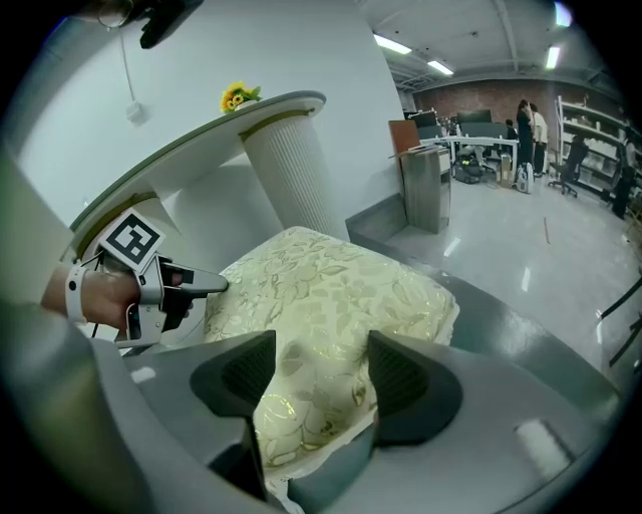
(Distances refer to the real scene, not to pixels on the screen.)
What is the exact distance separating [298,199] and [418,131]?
366.0 centimetres

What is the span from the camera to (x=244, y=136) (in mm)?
402

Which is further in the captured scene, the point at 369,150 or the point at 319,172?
the point at 369,150

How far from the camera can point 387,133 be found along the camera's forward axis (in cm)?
103.0

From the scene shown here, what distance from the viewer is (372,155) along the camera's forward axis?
105.5 centimetres

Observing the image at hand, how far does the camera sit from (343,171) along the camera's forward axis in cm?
100.6

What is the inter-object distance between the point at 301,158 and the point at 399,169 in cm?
117.8

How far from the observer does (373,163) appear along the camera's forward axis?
1.086 meters

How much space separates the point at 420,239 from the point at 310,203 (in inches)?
45.45

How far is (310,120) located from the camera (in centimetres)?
43.2

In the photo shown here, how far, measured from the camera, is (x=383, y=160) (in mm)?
1117

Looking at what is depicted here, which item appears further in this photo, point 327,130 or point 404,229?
point 404,229

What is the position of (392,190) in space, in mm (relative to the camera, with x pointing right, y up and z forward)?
(675, 620, 1286)

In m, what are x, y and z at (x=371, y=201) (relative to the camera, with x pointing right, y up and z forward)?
(0.434, 0.470, 1.222)

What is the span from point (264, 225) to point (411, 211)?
132.3 cm

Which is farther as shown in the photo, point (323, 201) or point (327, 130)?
point (327, 130)

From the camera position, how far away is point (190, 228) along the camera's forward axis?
697 millimetres
